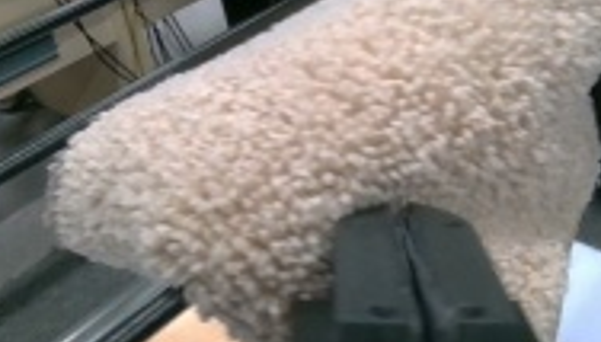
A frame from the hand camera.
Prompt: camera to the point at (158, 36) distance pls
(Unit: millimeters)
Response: Roughly 1583 mm from the viewpoint.

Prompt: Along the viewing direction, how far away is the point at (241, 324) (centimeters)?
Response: The camera is 9.4 cm from the point at (241, 324).

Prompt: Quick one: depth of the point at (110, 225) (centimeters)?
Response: The depth is 9.4 cm.

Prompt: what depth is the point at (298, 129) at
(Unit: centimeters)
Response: Approximately 10.2 cm.

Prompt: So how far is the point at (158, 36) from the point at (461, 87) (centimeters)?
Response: Looks like 153.6 cm.

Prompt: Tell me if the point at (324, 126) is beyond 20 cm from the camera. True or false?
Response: False

